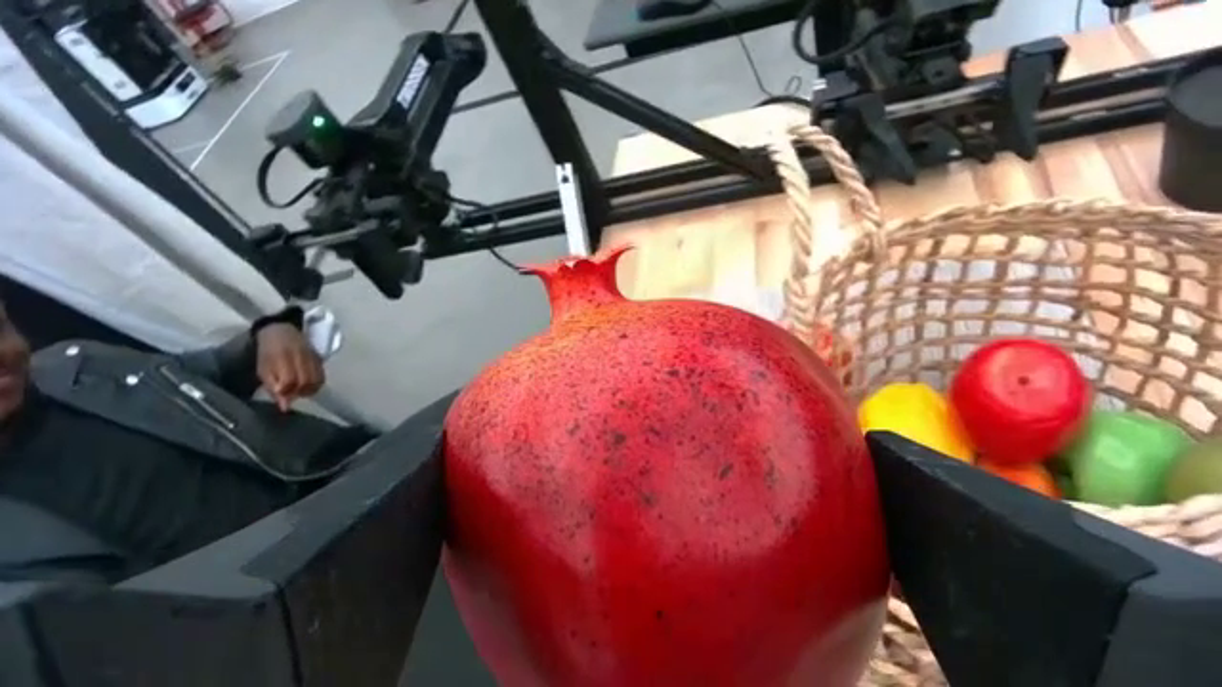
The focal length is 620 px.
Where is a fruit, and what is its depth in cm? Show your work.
Pixel: (1020, 388)
Edge pixels: (989, 345), (1054, 453)
Size in the image = sqrt((1054 - 989)^2 + (453 - 345)^2) = 126 px
Actual size: about 7.5 cm
Depth = focal length * actual size / size in the image = 620 * 7.5 / 126 = 36.9 cm
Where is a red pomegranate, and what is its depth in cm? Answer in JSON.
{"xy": [663, 560], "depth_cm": 7.9}
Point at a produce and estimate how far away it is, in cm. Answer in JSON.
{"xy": [1121, 455], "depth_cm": 38.0}
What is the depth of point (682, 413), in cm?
8.5
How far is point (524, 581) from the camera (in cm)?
8.4
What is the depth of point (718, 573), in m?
0.079
